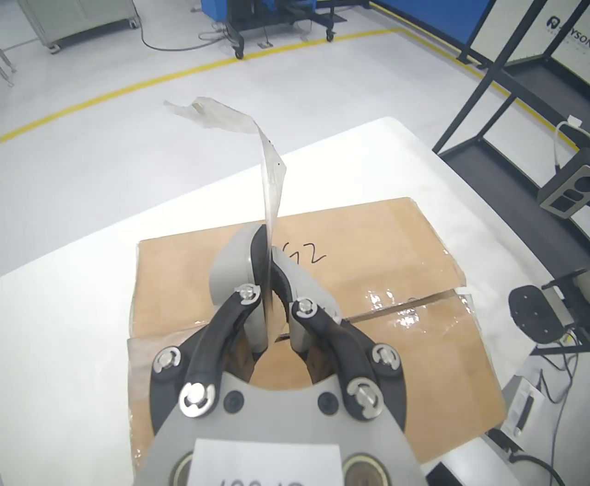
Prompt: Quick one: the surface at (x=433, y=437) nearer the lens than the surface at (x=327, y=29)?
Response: yes

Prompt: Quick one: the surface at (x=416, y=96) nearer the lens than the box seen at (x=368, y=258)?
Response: no

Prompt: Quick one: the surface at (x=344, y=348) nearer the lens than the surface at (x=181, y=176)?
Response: yes

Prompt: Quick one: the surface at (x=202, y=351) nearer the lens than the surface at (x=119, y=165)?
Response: yes

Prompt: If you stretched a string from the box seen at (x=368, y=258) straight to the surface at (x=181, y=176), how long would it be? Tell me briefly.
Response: Around 129.5 cm.

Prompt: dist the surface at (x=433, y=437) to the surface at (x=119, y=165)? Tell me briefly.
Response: Somewhere around 168.2 cm.

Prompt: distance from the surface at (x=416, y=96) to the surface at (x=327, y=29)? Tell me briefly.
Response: About 116.4 cm, straight-line.

